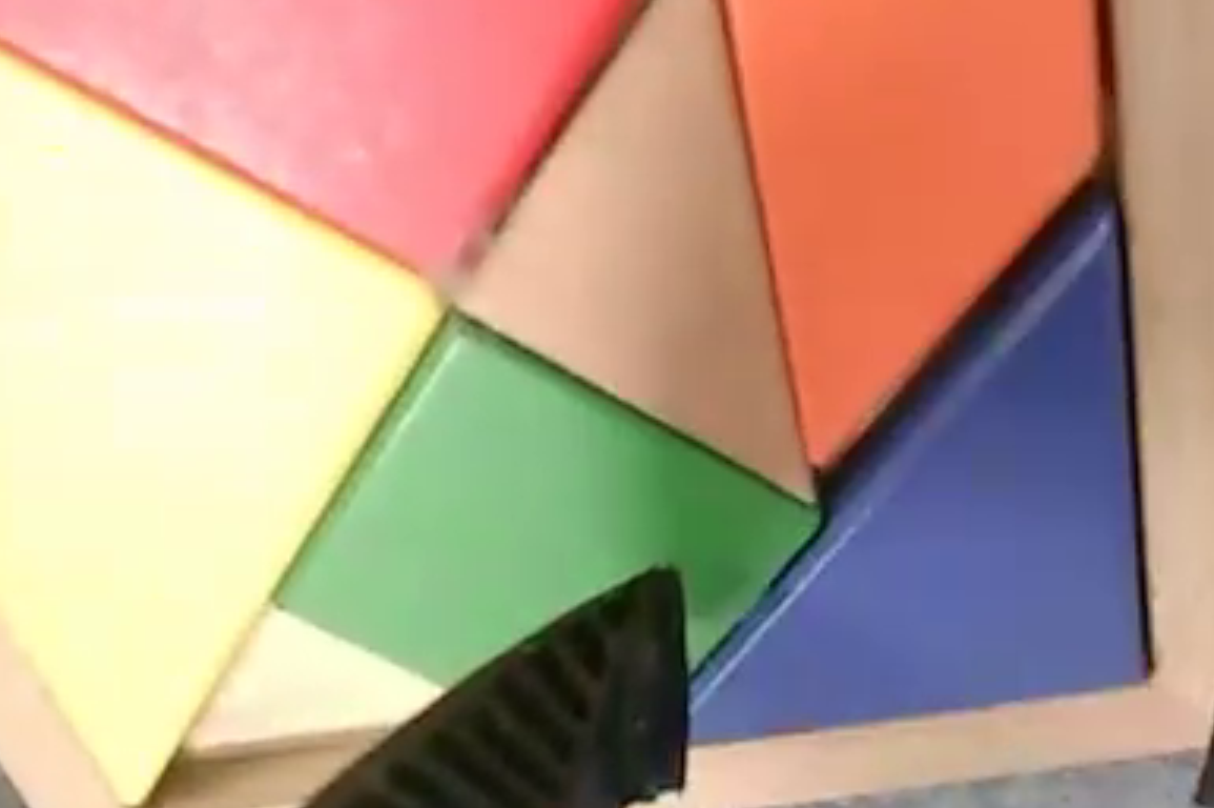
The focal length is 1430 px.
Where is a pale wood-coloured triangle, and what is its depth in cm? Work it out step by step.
Pixel: (647, 273)
Endpoints: (483, 258), (756, 209)
Apparent size = √((756 - 483)² + (258 - 209)²) = 277 px
True size ≈ 2.1 cm
Distance from the camera = focal length · true size / apparent size = 1430 · 2.1 / 277 = 10.8 cm
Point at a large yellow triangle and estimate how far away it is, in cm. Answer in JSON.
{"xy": [48, 339], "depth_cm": 11.5}
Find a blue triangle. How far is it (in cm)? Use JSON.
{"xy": [975, 528], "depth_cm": 12.1}
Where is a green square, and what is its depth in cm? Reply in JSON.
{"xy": [534, 509], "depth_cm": 12.0}
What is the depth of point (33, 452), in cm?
12.1
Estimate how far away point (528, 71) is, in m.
0.101
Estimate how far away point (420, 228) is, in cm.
10.7
